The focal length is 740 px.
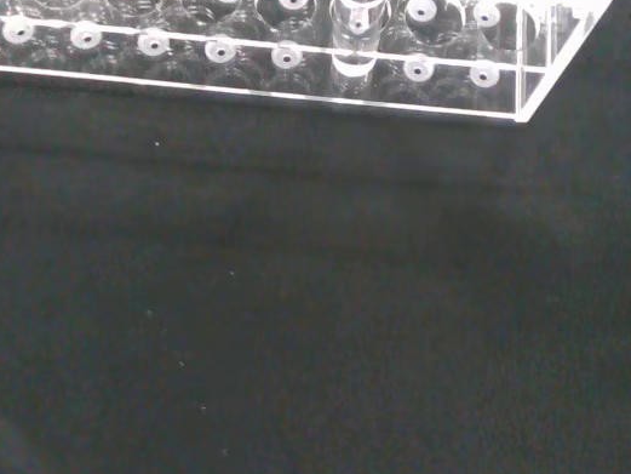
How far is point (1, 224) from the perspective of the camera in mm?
250

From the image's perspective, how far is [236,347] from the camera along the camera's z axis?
24.1 cm

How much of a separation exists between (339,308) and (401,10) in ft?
0.33

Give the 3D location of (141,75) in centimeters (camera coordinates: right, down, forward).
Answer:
(-6.2, -5.8, 26.6)

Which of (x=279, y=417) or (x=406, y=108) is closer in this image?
(x=279, y=417)

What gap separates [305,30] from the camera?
9.81 inches

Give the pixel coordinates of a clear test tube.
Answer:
[359,10]

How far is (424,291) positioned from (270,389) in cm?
6.1

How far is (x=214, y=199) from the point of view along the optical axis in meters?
0.26

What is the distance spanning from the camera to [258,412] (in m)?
0.23

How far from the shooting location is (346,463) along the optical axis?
231mm

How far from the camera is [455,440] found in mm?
235

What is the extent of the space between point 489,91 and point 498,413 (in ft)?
0.37

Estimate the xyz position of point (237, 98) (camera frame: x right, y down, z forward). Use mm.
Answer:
(-28, -50, 266)

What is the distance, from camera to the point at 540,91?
247 mm

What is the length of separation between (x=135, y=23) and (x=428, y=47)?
100 millimetres

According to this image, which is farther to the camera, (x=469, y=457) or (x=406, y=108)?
(x=406, y=108)
